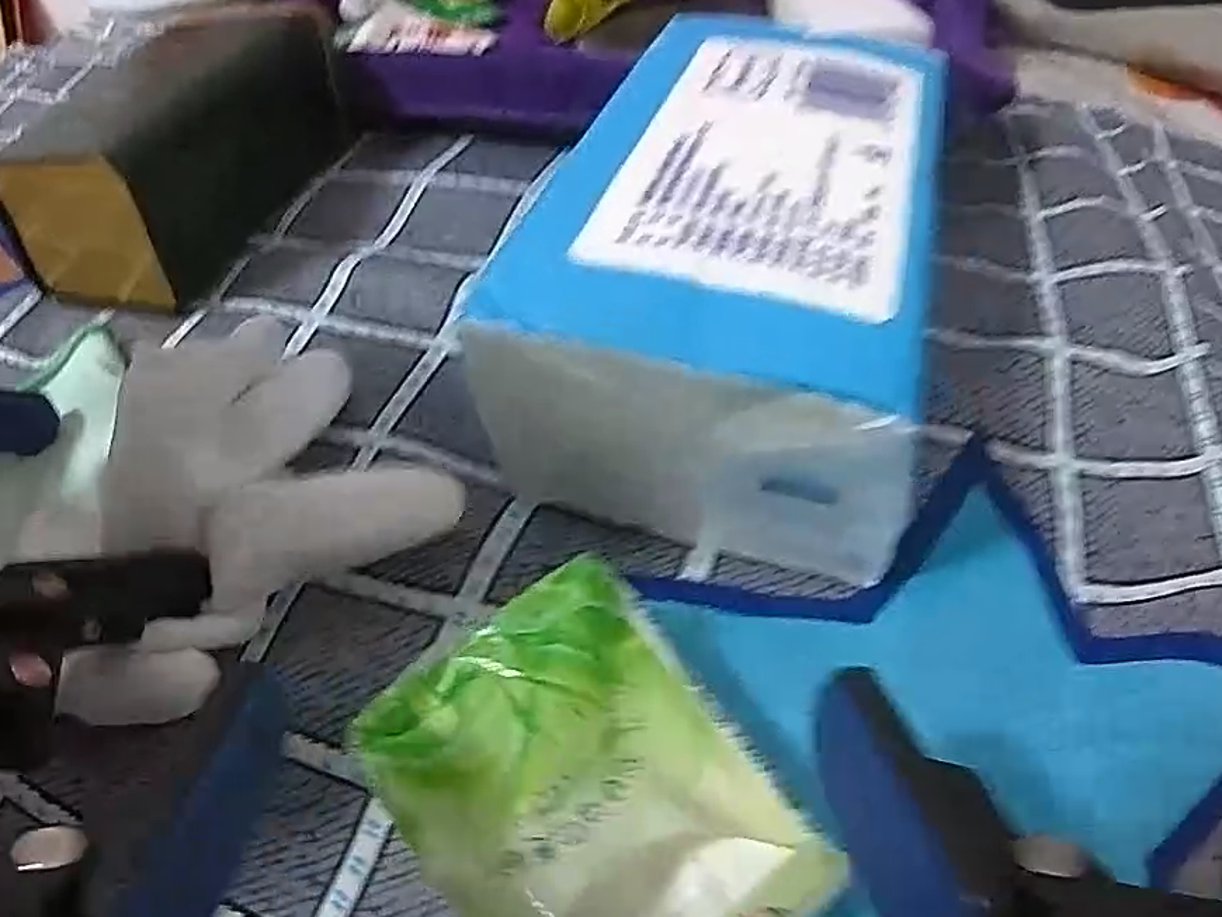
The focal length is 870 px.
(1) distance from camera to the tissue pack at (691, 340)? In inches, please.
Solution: About 5.9 in.
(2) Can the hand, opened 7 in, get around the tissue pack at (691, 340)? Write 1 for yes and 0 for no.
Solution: 1
